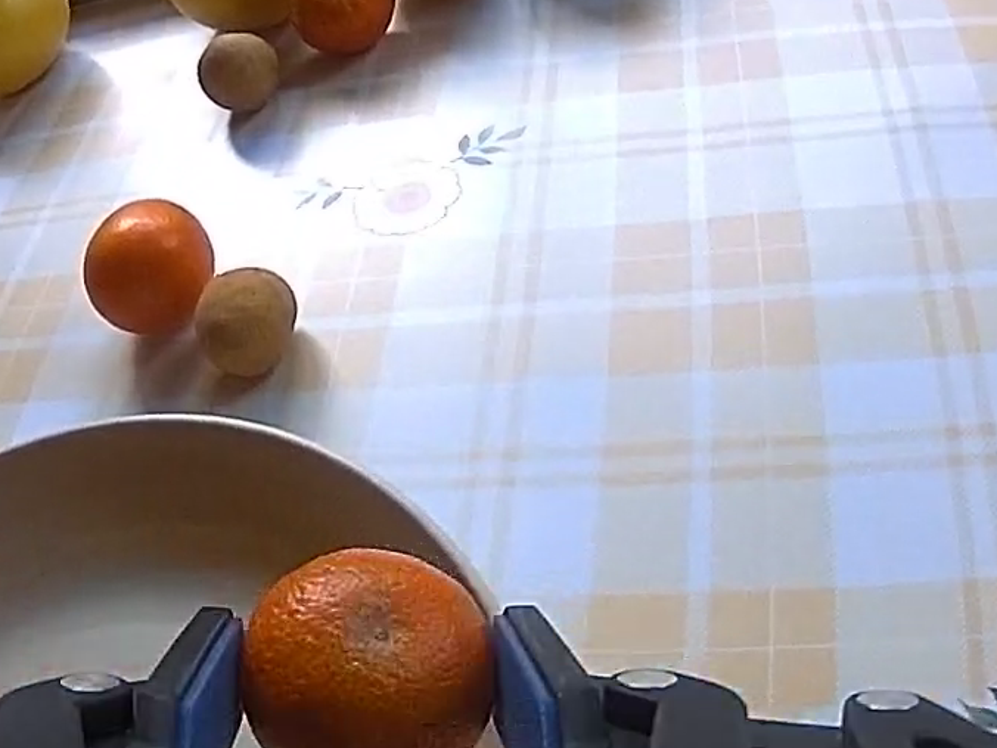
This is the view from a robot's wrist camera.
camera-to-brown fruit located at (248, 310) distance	0.27 m
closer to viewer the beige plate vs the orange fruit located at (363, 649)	The orange fruit
